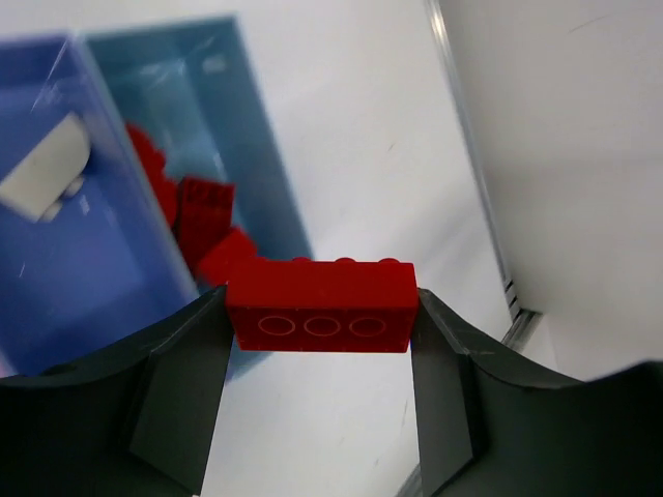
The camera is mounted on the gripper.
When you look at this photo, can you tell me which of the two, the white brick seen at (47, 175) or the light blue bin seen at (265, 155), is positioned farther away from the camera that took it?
light blue bin
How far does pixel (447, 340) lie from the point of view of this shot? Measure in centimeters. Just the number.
9.4
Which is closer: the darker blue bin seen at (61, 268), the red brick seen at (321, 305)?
red brick
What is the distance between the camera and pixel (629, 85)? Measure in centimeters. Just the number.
38.0
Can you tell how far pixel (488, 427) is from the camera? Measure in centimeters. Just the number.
6.6
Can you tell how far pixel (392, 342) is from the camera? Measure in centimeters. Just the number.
14.4
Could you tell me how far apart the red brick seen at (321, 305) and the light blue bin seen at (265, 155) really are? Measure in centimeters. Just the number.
12.3
